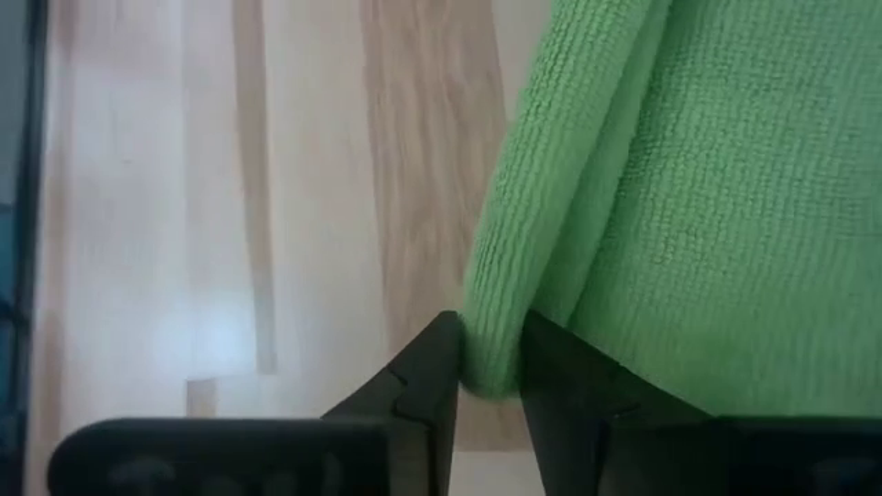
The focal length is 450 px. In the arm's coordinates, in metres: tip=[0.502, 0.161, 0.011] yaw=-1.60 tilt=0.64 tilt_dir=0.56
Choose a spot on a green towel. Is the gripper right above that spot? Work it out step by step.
Green towel: at (681, 226)
Going straight down, the gripper lands at: (485, 326)
Error right in the picture ≈ 0.046 m
Error up in the picture ≈ 0.024 m
Picture right, in the arm's axes = (cos(yaw), sin(yaw)) = (cos(-1.60), sin(-1.60)) = (-0.029, -1.000)
Picture up, in the arm's axes = (-sin(yaw), cos(yaw)) = (1.000, -0.029)
Move = error right × picture right + error up × picture up = 0.046 × (-0.029, -1.000) + 0.024 × (1.000, -0.029) = (0.023, -0.047) m
Goal = tip + move = (0.502, 0.161) + (0.023, -0.047) = (0.525, 0.114) m
Length of the move = √(0.023² + (-0.047)²) = 0.052 m
Lined up (within 0.02 m)? 0.052 ≥ 0.02, so no
